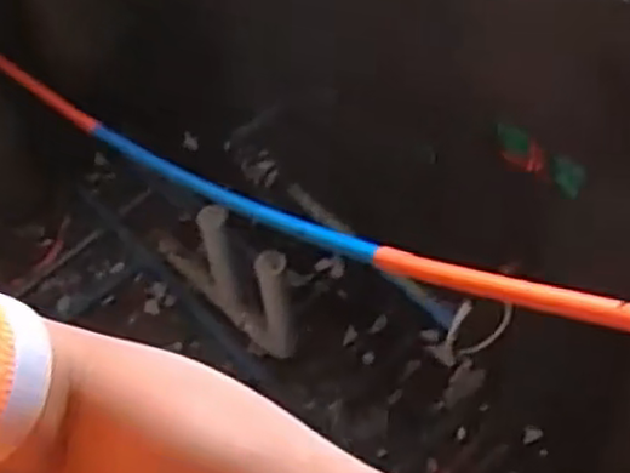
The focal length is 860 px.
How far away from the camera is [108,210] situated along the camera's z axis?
182.3 centimetres

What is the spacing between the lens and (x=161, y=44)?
61.62 inches

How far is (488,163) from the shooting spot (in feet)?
3.912

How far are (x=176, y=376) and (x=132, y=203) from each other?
1456 millimetres

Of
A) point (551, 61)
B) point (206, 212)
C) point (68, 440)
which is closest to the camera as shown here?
point (68, 440)

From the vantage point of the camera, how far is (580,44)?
952mm

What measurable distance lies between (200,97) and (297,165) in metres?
0.307

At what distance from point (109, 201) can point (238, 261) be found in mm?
317

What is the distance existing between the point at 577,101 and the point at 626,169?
4.04 inches

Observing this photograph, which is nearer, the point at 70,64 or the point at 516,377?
the point at 516,377

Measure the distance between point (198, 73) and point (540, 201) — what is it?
2.350ft

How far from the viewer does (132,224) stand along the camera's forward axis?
181.4 cm

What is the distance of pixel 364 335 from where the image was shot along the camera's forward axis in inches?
64.91

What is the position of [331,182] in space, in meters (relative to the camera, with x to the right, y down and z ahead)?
(0.027, -0.089, 1.425)

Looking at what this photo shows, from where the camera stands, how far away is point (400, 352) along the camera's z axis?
159.8 centimetres

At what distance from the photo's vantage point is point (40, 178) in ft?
6.041

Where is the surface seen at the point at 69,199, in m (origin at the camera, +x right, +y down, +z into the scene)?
(-0.526, -0.079, 1.840)

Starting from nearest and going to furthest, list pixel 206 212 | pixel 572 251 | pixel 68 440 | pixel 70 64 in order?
pixel 68 440
pixel 572 251
pixel 206 212
pixel 70 64

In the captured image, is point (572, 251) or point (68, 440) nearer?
point (68, 440)

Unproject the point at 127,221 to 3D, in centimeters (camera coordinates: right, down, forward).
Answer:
(-39.5, -3.2, 181.4)

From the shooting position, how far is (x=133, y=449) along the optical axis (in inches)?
14.63

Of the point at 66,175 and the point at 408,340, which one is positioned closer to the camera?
the point at 408,340

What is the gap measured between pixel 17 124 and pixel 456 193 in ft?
3.222
